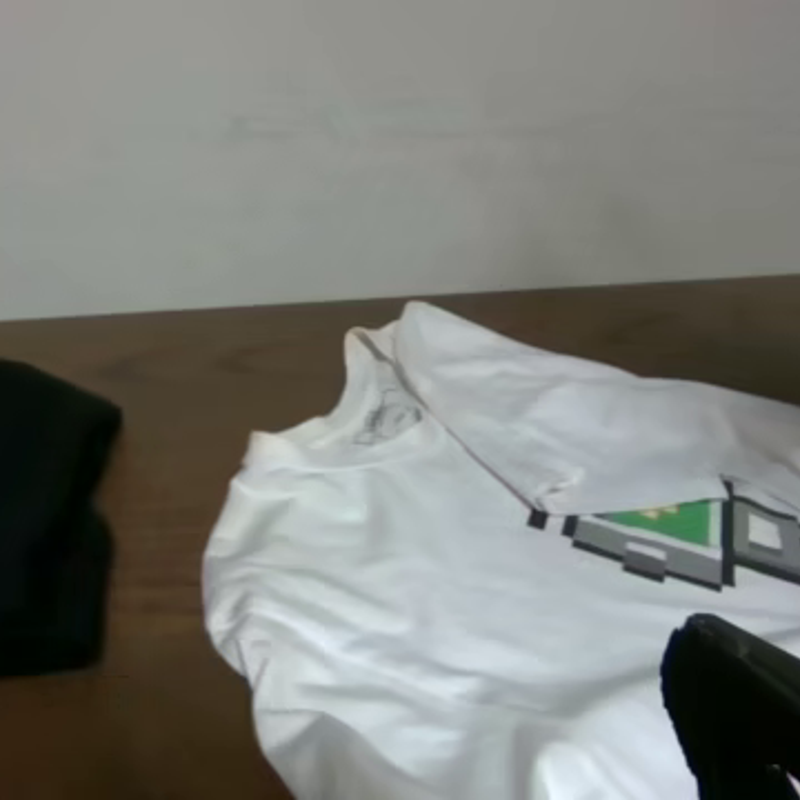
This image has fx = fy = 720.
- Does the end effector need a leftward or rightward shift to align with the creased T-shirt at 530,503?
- right
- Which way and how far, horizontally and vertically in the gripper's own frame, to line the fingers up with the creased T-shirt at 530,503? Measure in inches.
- 4.3 inches to the right and 6.0 inches down
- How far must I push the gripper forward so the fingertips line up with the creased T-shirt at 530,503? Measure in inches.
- ~10.3 inches
